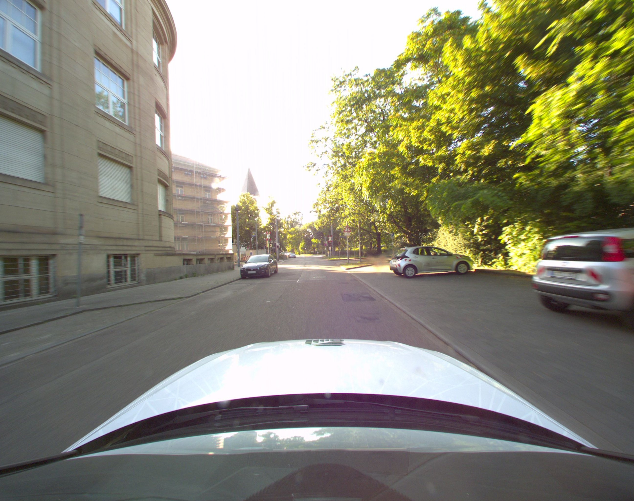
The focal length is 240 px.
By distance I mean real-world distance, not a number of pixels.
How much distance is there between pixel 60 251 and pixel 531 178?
642 inches

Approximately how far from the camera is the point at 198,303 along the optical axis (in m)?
7.51

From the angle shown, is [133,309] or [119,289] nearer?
[133,309]

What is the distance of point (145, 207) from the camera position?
1197 cm

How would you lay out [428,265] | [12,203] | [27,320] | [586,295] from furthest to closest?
[428,265]
[12,203]
[27,320]
[586,295]

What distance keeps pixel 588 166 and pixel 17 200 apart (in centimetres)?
1688

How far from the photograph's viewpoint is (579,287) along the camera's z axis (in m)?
4.04

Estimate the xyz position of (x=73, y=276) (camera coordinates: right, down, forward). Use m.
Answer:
(-8.84, 0.97, 8.46)

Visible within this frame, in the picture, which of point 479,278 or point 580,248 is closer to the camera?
point 580,248

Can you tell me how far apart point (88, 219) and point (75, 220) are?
1.60 ft

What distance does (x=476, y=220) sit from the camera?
37.0 ft

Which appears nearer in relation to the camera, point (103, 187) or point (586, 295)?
point (586, 295)

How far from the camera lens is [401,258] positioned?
1146 cm

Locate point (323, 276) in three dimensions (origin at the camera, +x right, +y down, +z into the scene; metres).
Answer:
(0.10, 1.62, 14.19)

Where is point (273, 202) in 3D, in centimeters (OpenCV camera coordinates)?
(-1226, -1166, 6083)

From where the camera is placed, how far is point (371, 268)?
1810 centimetres

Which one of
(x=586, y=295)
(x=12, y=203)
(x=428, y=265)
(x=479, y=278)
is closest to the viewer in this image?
(x=586, y=295)

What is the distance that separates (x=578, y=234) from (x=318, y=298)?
6.12 meters

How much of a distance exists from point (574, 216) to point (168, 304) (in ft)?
44.1

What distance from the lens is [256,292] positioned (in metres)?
9.21

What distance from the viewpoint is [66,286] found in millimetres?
8264

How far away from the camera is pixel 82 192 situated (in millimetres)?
9010

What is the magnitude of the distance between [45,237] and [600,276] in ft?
46.2
